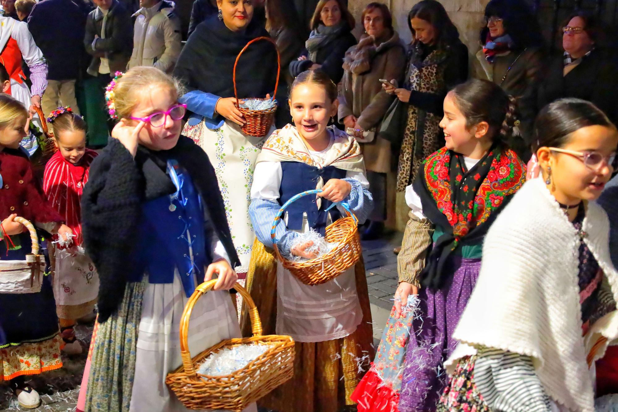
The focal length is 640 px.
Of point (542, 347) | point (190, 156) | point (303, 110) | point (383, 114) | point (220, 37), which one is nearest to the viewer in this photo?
point (542, 347)

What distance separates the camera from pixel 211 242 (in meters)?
2.80

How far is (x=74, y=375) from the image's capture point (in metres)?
3.96

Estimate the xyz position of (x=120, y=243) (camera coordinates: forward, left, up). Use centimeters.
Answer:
(245, 73, -14)

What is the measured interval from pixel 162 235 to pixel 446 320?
1.35 m

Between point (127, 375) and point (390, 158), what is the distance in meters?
3.98

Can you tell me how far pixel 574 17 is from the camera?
384cm

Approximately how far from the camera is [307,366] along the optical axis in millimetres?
3373

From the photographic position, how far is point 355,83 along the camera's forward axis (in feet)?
19.7

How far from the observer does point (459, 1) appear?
504 centimetres

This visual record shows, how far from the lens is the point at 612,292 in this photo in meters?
2.16

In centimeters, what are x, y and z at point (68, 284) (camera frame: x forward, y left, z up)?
(418, 158, -51)

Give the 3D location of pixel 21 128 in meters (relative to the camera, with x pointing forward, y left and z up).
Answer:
(3.49, 1.57, 0.42)

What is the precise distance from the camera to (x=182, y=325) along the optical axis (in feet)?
7.87

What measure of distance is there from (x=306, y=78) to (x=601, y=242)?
1.70 meters

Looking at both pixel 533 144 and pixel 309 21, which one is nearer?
pixel 533 144

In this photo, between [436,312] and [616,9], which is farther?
[616,9]

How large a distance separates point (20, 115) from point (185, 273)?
154 centimetres

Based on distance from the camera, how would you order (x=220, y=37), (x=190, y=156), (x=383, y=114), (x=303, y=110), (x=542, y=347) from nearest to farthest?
(x=542, y=347), (x=190, y=156), (x=303, y=110), (x=220, y=37), (x=383, y=114)

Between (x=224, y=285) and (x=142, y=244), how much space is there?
0.37m

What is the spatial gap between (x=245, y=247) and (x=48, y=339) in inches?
49.6

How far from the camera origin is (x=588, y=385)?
2092 millimetres

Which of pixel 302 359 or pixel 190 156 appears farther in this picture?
pixel 302 359
